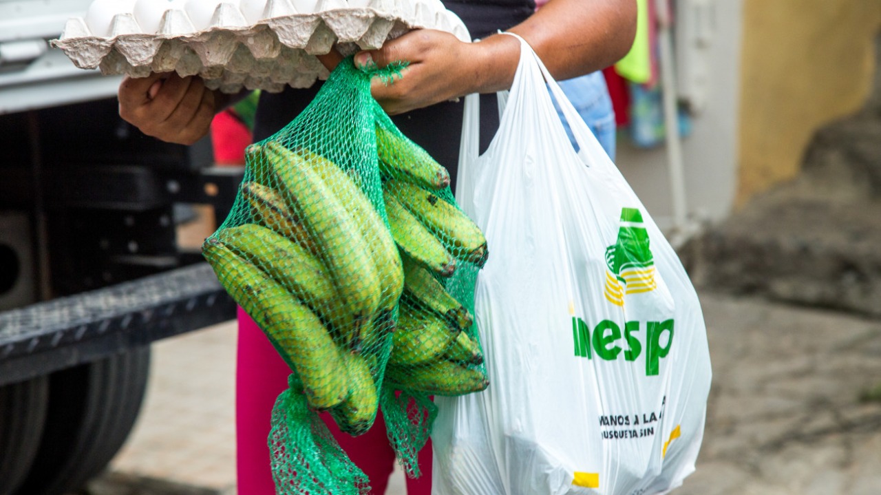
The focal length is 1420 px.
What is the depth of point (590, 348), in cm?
157.1
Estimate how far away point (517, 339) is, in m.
1.542
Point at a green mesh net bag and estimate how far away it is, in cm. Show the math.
Pixel: (351, 280)
Opposite edges: (336, 69), (368, 488)
Size in the image = √((368 − 336)² + (488 − 69)²) = 420 px
Real size ≈ 43.4 cm
Depth = focal length × real size ÷ size in the image = 1420 × 43.4 ÷ 420 = 146.7 cm
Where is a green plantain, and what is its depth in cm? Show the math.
Pixel: (330, 235)
Opposite edges: (274, 142), (371, 316)
Size in the image = √((371 − 274)² + (316 − 142)²) = 199 px
Real size ≈ 19.5 cm
Depth = focal length × real size ÷ size in the image = 1420 × 19.5 ÷ 199 = 139.1 cm
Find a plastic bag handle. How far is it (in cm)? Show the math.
Pixel: (565, 106)
Opposite edges: (506, 32), (598, 155)
Size in the image = √((598 − 506)² + (155 − 32)²) = 154 px
Real size ≈ 17.4 cm
Depth = focal length × real size ÷ size in the image = 1420 × 17.4 ÷ 154 = 160.4 cm
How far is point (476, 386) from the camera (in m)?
1.523
